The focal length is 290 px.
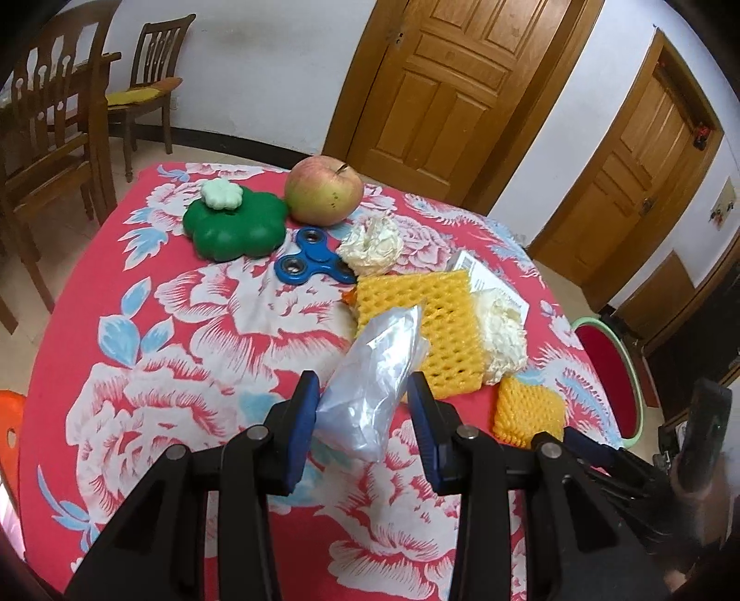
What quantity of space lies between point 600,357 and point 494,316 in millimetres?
462

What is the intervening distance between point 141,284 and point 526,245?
5.975 feet

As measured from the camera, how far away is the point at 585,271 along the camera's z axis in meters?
1.770

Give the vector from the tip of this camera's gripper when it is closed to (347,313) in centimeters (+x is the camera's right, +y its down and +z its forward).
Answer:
(-1.4, -2.9, 8.3)

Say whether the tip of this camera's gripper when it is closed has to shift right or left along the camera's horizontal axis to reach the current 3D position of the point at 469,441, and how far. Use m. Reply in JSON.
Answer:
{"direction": "right", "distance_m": 0.030}

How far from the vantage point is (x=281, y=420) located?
3.35 inches

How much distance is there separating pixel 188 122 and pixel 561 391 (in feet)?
6.724

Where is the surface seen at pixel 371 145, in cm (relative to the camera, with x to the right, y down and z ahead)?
(3.0, -97.2, 153.6)

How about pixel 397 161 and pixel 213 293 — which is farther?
pixel 397 161

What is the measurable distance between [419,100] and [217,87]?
115.5cm

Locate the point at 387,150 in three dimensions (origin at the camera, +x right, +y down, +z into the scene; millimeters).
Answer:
(127, -940, 1532)

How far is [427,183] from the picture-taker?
5.299 feet

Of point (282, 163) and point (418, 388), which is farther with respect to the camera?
point (282, 163)

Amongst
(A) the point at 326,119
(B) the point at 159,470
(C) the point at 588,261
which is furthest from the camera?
(C) the point at 588,261

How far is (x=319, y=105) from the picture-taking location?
1170 millimetres

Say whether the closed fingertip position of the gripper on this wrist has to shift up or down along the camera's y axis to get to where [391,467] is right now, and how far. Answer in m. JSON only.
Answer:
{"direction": "down", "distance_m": 0.061}

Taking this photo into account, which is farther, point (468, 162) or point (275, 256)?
point (468, 162)

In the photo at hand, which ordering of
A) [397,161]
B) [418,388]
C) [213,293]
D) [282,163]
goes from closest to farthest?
[418,388] < [213,293] < [282,163] < [397,161]

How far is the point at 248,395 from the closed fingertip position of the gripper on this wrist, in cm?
7.3

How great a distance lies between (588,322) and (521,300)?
30.1 centimetres

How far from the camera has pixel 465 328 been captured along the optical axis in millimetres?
163

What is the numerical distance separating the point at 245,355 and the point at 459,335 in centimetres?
13.2

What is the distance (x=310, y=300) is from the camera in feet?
0.687

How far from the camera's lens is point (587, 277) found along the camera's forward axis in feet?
5.909

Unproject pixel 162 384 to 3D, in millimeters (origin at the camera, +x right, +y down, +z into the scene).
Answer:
(-121, 47, 132)

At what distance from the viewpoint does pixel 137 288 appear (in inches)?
6.38

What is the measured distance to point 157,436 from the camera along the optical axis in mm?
114
